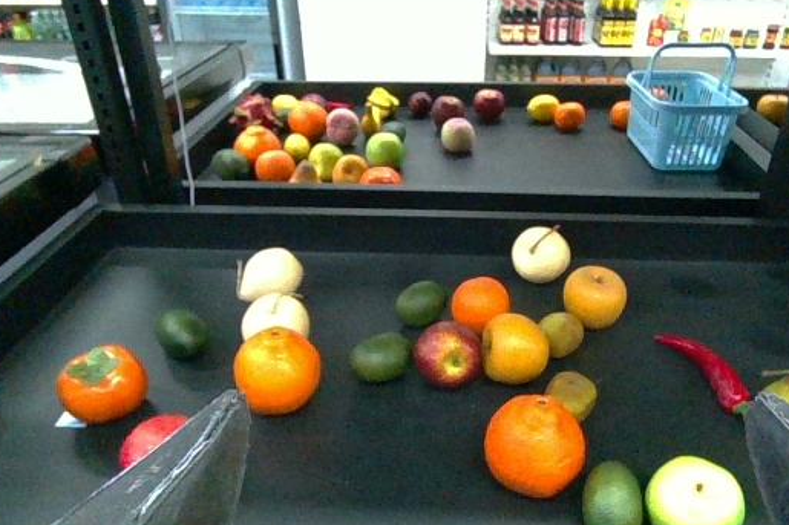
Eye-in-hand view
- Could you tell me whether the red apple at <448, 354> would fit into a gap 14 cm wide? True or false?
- true
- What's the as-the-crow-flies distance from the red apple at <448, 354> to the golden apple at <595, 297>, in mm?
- 232 mm
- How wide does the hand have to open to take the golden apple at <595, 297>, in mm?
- 88 mm
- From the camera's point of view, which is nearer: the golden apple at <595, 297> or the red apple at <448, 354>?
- the red apple
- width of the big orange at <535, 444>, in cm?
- 9.5 cm
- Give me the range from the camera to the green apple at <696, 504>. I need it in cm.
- 52.2 cm
